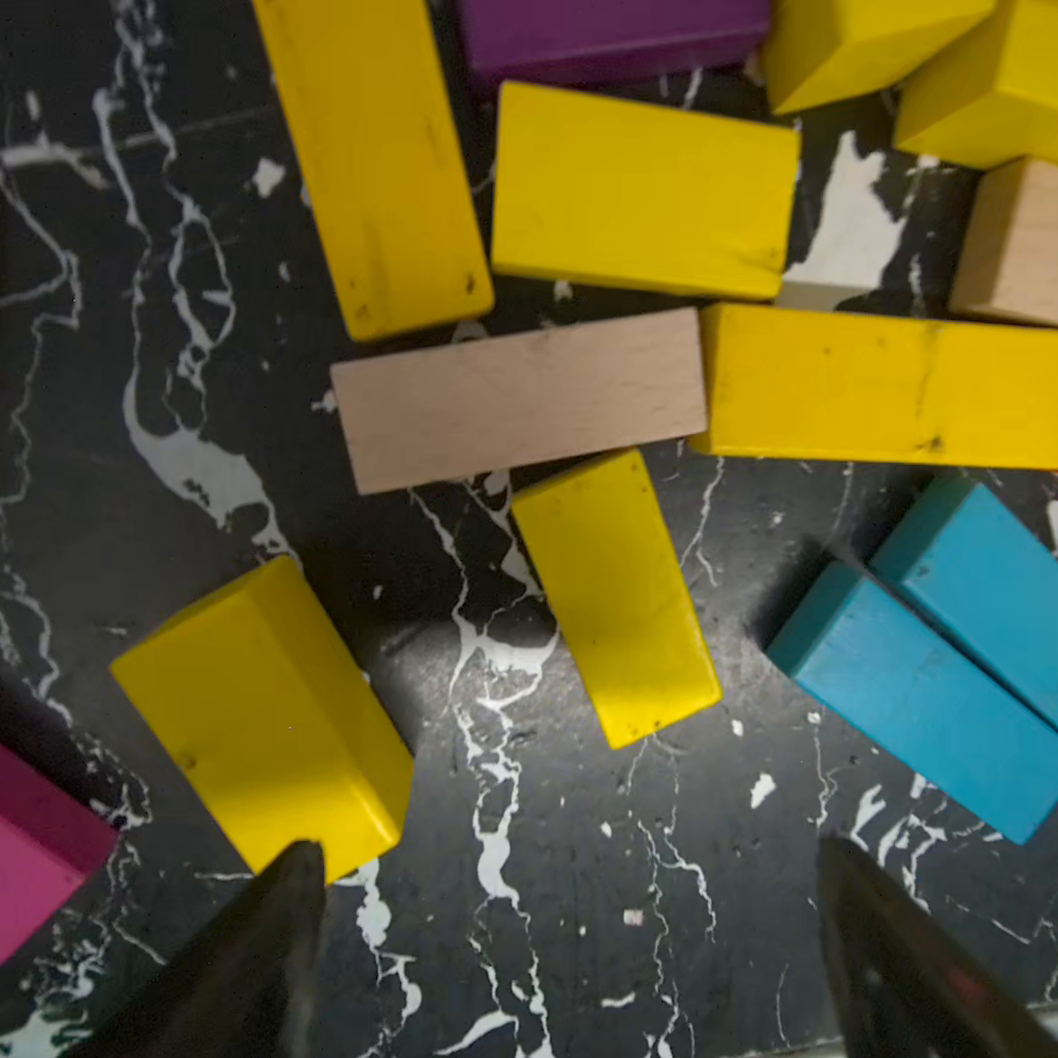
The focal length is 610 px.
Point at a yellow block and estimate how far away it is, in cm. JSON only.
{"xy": [590, 522], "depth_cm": 13.1}
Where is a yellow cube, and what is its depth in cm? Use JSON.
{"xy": [644, 197], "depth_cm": 12.1}
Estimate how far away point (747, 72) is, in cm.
13.2
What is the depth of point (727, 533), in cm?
15.2
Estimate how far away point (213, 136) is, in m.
0.120
